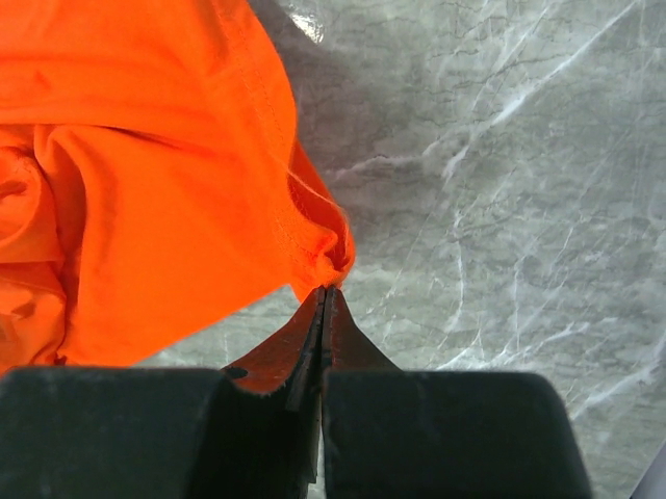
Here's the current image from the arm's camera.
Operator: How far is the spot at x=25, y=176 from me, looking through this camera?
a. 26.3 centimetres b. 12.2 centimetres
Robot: a. 26.3 centimetres
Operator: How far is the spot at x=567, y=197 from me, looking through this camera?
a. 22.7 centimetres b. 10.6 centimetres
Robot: a. 22.7 centimetres
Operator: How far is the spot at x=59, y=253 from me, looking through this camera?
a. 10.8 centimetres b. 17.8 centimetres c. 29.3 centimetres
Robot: c. 29.3 centimetres
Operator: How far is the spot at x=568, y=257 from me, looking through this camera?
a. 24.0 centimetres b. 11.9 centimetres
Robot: a. 24.0 centimetres
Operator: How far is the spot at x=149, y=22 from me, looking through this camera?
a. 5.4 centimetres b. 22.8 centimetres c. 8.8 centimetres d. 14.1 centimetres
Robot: b. 22.8 centimetres
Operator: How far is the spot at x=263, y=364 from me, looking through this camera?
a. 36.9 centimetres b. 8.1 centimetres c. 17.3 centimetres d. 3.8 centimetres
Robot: b. 8.1 centimetres
